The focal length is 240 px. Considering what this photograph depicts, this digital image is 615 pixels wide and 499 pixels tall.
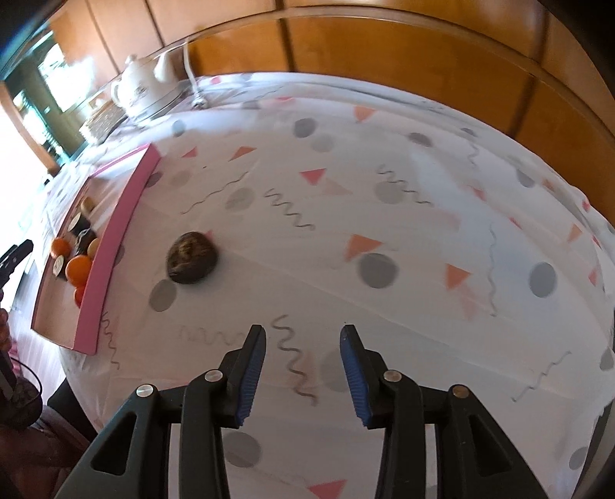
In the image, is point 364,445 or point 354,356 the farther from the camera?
point 364,445

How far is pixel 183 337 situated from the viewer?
0.169 m

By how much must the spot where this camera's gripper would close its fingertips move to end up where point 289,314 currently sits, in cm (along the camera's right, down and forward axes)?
(-1.1, -0.2, 4.2)

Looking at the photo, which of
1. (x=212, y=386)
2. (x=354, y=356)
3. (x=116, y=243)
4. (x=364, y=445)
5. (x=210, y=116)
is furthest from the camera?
(x=210, y=116)

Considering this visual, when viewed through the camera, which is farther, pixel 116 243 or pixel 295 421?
pixel 116 243

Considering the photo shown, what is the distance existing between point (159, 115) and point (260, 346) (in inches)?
22.78

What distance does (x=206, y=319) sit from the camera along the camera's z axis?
0.175m

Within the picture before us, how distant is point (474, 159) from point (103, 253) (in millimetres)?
416

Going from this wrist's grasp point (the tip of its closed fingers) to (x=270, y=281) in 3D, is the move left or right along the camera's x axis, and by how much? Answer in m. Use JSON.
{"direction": "left", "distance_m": 0.026}

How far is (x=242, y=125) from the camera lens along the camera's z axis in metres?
0.282

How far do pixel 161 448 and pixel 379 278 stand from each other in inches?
6.75

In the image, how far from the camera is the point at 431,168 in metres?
0.202

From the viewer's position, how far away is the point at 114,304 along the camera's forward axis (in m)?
0.188

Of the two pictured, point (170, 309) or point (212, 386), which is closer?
point (212, 386)

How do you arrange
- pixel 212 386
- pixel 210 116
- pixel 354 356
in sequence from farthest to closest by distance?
1. pixel 210 116
2. pixel 354 356
3. pixel 212 386

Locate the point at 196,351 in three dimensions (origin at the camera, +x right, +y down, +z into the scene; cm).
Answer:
(-8.3, 6.6, 16.4)

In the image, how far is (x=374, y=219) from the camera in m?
0.199

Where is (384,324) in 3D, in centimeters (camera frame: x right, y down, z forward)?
(5.9, 4.1, 16.0)

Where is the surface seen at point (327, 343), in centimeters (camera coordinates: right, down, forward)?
(1.8, 5.3, 15.9)

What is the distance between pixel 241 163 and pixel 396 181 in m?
0.175

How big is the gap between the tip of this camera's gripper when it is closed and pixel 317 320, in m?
0.039

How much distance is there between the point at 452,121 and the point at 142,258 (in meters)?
0.433

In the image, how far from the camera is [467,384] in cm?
12.9

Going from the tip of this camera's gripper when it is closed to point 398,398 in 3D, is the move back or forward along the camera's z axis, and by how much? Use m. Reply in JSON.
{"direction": "back", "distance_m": 0.066}

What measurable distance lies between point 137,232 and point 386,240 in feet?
0.879

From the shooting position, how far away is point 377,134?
0.230m

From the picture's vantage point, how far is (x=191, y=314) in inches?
7.00
